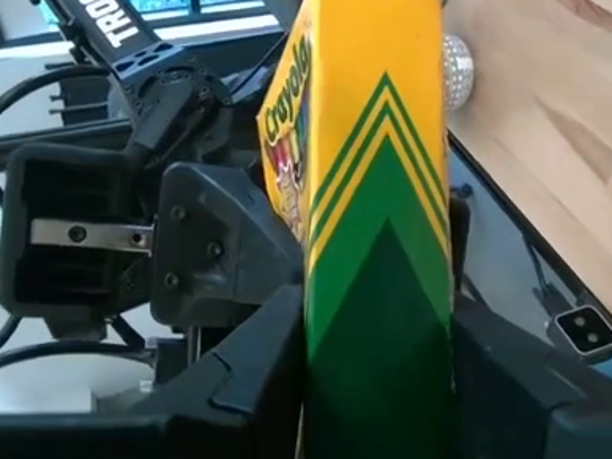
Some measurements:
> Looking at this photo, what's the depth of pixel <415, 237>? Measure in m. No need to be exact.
about 0.09 m
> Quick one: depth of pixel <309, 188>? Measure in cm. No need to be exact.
about 9 cm
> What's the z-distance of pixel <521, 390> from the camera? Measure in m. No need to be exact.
about 0.06 m
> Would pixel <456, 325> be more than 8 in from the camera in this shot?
no
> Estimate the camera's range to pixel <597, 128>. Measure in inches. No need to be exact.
about 17 in
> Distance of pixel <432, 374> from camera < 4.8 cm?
no
